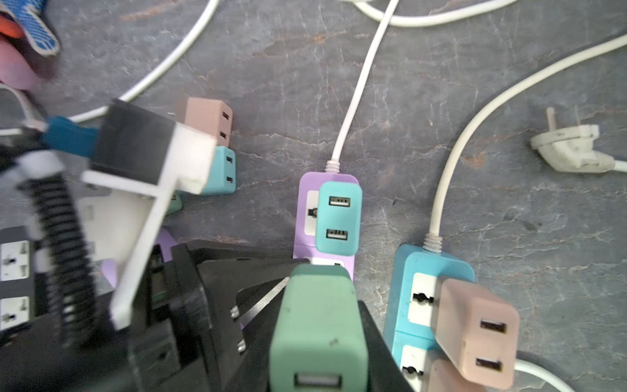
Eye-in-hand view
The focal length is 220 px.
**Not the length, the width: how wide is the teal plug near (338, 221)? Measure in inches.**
Edge to edge, the teal plug near (338, 221) spans 1.0 inches.

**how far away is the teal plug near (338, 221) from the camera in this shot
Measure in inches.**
The teal plug near (338, 221) is at a depth of 5.1 inches.

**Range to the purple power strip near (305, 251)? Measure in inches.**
In this image, the depth of the purple power strip near (305, 251) is roughly 6.9 inches.

